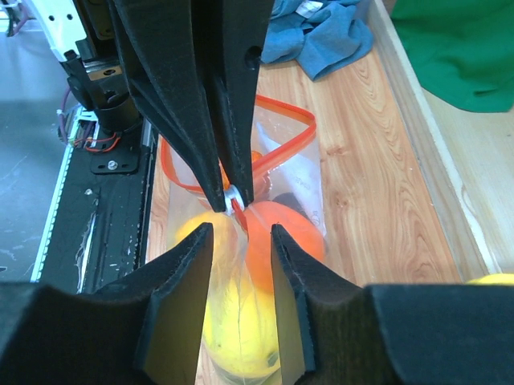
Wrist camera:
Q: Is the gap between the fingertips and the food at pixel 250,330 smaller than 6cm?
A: No
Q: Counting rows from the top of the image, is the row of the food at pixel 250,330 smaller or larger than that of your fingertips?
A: Larger
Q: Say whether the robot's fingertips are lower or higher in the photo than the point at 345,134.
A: Lower
